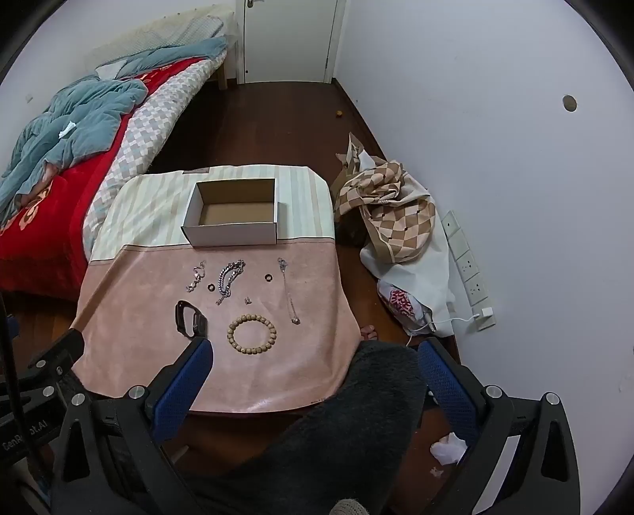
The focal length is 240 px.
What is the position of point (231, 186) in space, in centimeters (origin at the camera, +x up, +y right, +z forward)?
(17.4, -17.5, 47.2)

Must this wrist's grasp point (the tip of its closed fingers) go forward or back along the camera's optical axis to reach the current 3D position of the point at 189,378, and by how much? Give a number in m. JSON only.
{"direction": "back", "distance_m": 0.047}

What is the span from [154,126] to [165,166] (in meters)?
0.578

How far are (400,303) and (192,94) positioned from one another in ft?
4.553

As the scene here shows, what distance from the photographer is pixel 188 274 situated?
42.7 centimetres

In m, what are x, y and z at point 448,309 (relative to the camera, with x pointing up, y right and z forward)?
(-0.144, 0.474, 0.768)

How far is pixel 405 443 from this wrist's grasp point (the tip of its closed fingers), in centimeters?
27.3

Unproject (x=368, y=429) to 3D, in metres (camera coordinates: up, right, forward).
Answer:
(-0.210, 0.070, 0.267)

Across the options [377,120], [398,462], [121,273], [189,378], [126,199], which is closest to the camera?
[189,378]

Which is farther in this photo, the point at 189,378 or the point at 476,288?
the point at 476,288

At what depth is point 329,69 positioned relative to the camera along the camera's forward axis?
1796 mm

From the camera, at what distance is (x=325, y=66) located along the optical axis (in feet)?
5.786

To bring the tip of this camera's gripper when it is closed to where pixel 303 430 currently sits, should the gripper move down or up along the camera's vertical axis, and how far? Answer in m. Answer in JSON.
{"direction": "down", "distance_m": 0.180}

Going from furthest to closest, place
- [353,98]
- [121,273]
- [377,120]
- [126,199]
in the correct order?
1. [353,98]
2. [377,120]
3. [126,199]
4. [121,273]

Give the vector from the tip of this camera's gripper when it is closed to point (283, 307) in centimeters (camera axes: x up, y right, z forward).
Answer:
(-3.0, -5.7, 29.3)

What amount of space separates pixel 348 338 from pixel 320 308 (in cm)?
7.8

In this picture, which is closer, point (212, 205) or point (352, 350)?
point (352, 350)

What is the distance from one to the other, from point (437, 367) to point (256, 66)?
2.580 meters

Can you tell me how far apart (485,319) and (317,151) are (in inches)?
48.30

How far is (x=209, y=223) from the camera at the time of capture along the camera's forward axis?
48.2cm

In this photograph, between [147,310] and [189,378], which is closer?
[189,378]

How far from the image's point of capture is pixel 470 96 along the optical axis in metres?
0.541

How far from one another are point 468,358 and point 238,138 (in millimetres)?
1658

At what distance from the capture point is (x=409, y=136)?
0.974 m

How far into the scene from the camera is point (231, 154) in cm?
124.4

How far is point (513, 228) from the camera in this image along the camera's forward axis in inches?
20.27

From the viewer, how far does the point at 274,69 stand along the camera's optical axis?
172.7cm
